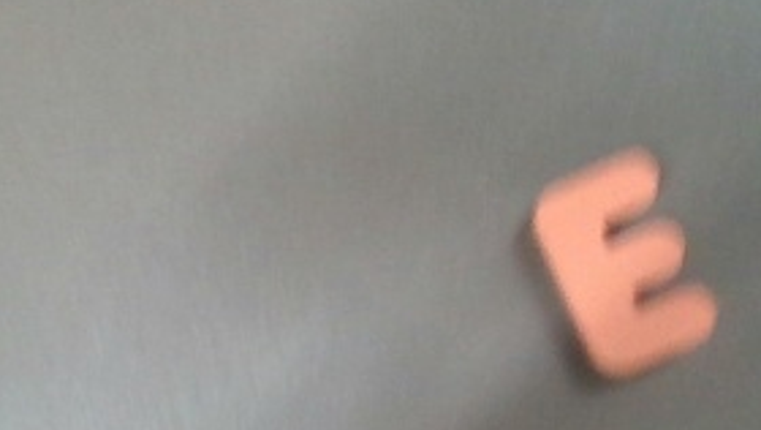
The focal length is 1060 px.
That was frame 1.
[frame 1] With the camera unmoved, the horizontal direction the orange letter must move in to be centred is left.
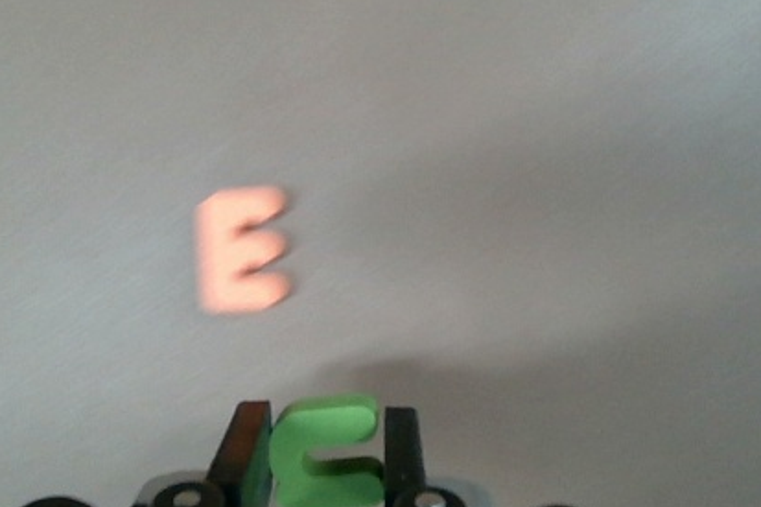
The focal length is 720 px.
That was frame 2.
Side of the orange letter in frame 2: left.
